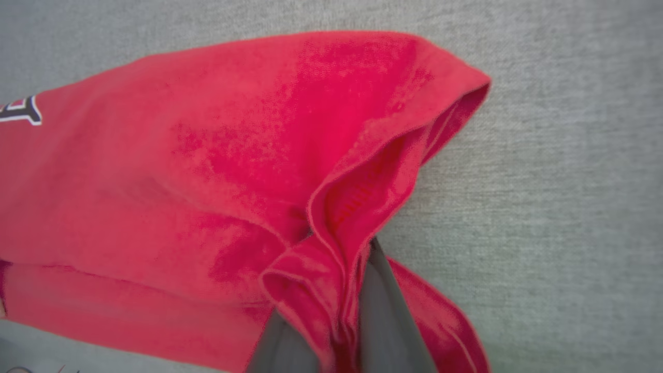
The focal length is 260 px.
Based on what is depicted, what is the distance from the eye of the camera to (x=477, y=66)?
81 millimetres

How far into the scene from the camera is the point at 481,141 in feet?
0.267

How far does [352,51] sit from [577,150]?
0.252 ft

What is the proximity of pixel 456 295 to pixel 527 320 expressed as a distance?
2.3cm

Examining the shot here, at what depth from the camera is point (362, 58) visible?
0.285 ft

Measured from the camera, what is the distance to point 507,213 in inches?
3.16

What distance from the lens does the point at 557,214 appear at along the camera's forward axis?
7.6cm

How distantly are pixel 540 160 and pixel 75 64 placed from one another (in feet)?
0.728

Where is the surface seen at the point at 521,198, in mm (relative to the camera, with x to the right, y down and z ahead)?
(60, 4, 79)

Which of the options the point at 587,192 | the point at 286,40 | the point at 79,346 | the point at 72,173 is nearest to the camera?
the point at 587,192

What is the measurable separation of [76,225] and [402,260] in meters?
0.159

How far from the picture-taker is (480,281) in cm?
8.4

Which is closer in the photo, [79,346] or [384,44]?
[384,44]

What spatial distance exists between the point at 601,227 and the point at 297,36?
118 millimetres

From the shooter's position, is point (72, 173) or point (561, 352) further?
point (72, 173)

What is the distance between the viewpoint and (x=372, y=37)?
0.085 metres

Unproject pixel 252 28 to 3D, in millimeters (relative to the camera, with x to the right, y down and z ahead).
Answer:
(-31, -64, 103)

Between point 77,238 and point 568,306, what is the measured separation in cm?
21.0

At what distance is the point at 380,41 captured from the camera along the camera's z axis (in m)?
0.084

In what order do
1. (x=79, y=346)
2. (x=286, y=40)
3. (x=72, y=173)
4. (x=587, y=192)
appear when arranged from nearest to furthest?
(x=587, y=192) < (x=286, y=40) < (x=72, y=173) < (x=79, y=346)

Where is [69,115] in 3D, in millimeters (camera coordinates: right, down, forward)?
(-134, -36, 126)

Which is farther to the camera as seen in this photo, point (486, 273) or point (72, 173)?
point (72, 173)

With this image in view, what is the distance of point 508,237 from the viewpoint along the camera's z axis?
0.081m
